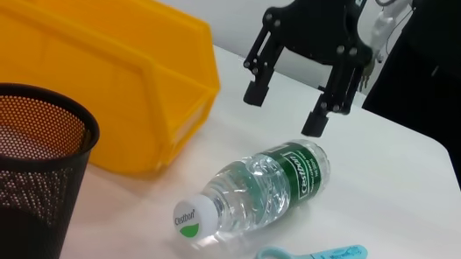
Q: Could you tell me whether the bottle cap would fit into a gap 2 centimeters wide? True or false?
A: False.
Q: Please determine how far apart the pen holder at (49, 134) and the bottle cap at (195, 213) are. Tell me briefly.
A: Around 11.6 centimeters.
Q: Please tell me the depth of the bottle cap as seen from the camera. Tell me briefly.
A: About 39.0 centimeters.
